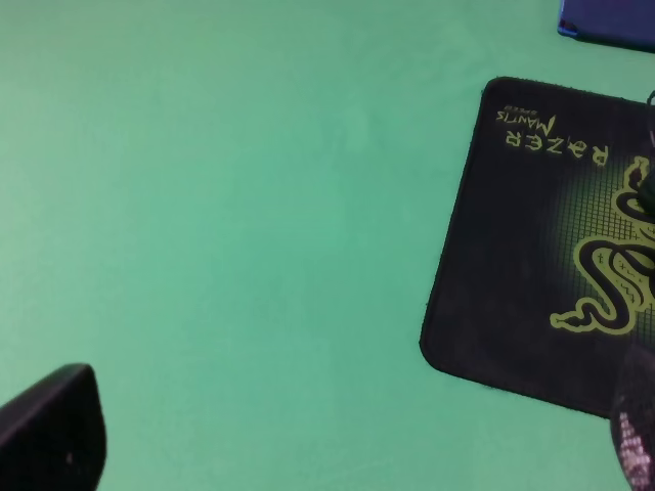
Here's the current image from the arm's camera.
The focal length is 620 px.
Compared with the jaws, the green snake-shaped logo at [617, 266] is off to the right.
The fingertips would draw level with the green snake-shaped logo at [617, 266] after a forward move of 0.256 meters.
